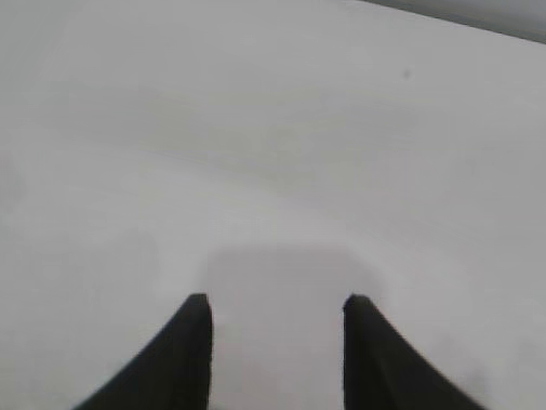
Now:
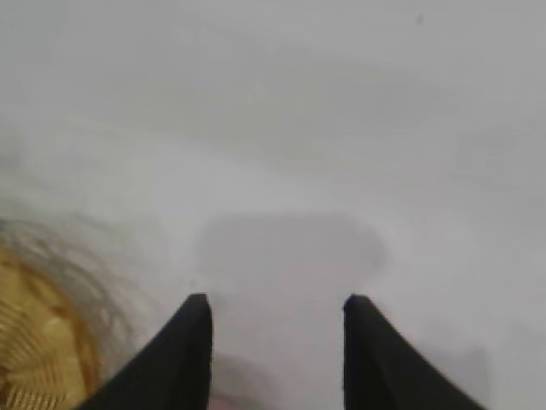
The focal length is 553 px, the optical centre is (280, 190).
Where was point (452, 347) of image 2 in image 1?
out of view
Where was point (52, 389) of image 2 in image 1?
out of view
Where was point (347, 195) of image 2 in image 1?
[322, 264]
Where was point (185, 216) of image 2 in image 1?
[157, 289]
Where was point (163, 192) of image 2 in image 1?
[136, 263]
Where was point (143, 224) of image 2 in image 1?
[114, 297]
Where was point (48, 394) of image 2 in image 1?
out of view
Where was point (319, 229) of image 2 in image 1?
[294, 301]
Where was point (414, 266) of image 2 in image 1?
hidden
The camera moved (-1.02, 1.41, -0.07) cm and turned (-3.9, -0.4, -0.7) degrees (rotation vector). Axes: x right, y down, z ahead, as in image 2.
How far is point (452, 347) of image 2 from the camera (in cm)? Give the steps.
In image 1: out of view, so can't triangulate
Estimated depth: about 23.1 cm
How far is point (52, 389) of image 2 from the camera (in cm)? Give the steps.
In image 1: out of view, so can't triangulate
Estimated depth: about 21.8 cm
